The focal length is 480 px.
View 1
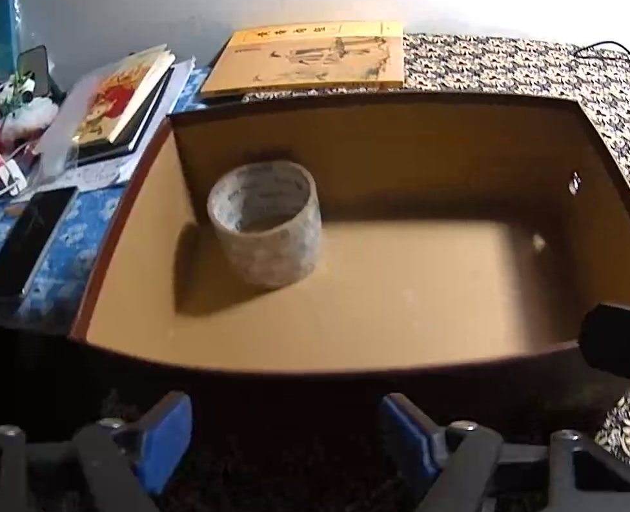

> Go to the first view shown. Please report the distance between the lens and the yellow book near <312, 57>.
approximately 56.5 centimetres
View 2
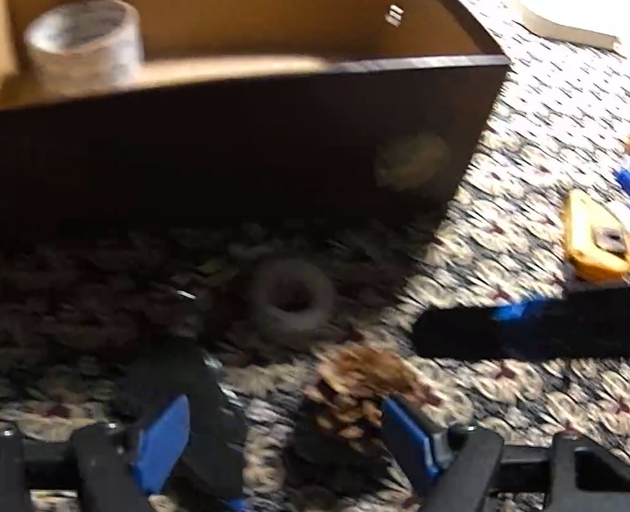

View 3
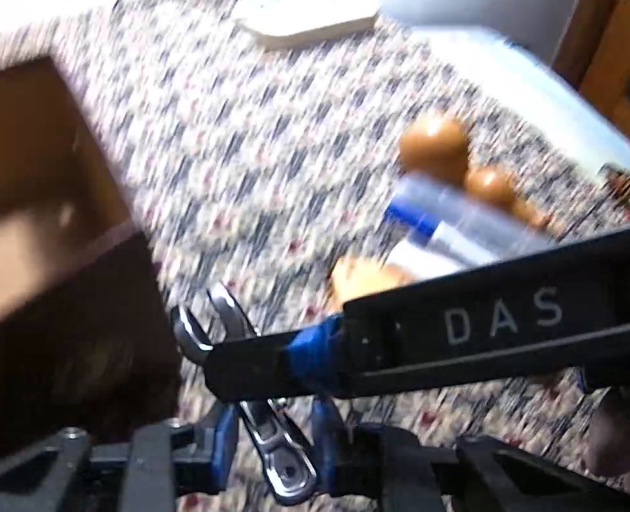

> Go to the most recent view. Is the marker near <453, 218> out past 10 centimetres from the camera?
yep
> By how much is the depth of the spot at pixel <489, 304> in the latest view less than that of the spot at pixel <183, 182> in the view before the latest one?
16.5 centimetres
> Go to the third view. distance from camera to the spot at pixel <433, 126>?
approximately 33.0 centimetres
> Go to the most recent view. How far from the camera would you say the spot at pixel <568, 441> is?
approximately 23.6 centimetres
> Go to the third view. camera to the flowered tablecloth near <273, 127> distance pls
approximately 37.7 centimetres
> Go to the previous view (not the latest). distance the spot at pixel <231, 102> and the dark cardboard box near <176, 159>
approximately 4.5 centimetres
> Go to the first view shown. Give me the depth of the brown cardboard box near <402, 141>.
approximately 34.3 centimetres
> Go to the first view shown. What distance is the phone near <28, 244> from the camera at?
approximately 43.5 centimetres
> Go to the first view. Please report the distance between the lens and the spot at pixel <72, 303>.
approximately 38.8 centimetres
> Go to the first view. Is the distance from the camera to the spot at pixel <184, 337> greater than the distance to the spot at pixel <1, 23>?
nope
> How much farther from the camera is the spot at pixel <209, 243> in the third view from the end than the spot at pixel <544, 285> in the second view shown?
10.2 centimetres
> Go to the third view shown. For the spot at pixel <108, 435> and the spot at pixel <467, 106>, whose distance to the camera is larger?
the spot at pixel <467, 106>
